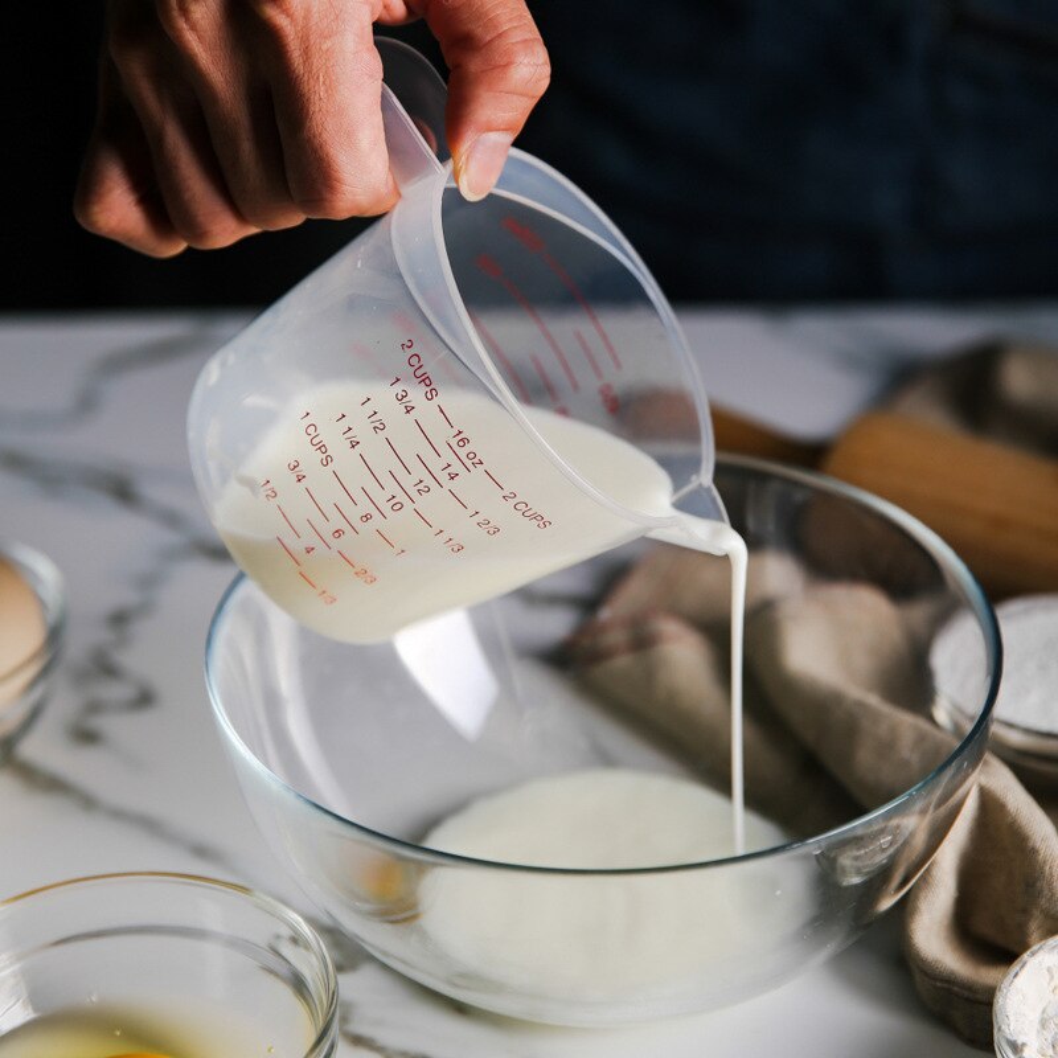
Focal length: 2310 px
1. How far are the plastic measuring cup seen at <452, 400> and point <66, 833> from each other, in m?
0.203
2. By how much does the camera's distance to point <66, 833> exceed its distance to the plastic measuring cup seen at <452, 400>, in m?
0.116
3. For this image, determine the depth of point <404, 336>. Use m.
0.558
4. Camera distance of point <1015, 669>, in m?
0.691
